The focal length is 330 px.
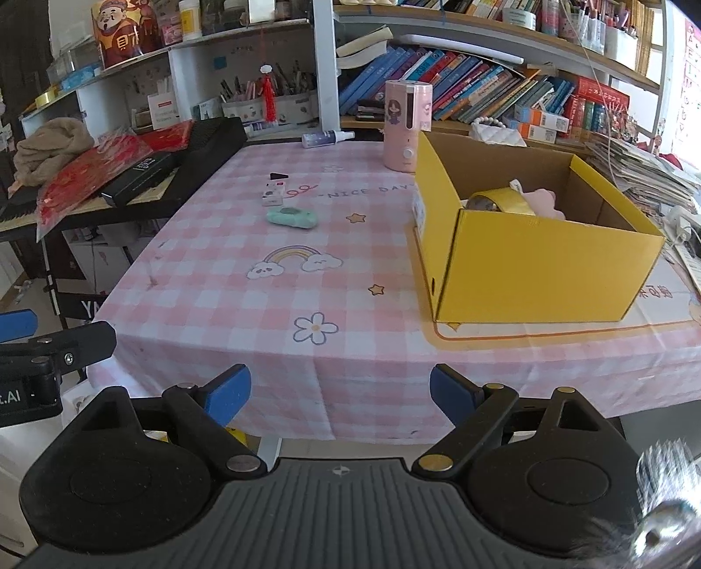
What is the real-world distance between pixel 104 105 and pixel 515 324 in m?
1.27

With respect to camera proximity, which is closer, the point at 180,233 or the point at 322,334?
the point at 322,334

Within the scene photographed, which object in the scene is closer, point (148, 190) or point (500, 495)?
point (500, 495)

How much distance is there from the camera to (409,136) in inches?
19.57

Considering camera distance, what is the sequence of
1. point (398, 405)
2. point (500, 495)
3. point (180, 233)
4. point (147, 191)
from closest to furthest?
point (500, 495) < point (398, 405) < point (180, 233) < point (147, 191)

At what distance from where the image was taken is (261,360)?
277 millimetres

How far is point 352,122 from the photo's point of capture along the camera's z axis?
687 millimetres

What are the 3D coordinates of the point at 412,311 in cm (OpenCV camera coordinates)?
(6.8, 2.0, 30.0)

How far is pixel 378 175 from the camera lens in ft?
1.75

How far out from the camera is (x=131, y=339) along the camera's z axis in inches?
11.35

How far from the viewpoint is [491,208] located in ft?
0.99

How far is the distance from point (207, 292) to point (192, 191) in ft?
0.99

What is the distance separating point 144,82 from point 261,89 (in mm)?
501

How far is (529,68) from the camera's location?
23.21 inches

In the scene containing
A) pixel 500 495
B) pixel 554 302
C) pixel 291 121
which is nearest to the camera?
pixel 500 495

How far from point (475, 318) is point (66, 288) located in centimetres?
214.3

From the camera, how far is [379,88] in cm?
67.5

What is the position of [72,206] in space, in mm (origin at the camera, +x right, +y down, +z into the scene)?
(-576, -182, 516)

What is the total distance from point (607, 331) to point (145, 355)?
50.0cm

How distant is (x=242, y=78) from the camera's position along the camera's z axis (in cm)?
83.2

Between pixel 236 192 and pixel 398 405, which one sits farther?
pixel 236 192

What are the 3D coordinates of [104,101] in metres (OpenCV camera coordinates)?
(-0.804, -0.648, 0.756)

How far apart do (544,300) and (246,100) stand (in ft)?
2.87
